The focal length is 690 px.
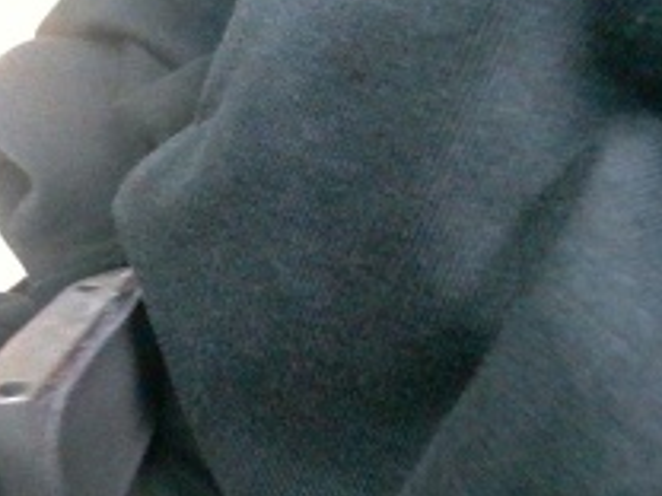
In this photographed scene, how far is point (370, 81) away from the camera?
6.8 cm

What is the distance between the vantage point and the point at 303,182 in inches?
2.84

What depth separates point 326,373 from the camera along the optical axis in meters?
0.074

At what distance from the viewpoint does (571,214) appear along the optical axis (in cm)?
6.2

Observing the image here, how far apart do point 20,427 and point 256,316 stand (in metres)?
0.027

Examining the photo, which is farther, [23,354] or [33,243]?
[33,243]

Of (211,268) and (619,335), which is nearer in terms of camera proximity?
(619,335)

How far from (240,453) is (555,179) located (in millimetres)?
46

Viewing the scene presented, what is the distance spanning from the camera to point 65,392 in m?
0.072

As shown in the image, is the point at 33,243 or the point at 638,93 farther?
the point at 33,243

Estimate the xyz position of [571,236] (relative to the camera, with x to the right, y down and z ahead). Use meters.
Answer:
(0.021, -0.001, 0.060)

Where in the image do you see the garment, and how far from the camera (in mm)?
[542,265], 62 mm

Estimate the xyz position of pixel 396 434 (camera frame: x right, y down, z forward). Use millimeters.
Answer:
(7, 20, 73)

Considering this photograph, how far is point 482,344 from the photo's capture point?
2.66 inches

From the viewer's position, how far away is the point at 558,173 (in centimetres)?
6.4

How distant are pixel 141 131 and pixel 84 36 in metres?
0.024

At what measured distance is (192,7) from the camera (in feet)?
0.386

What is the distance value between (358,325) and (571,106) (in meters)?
0.030
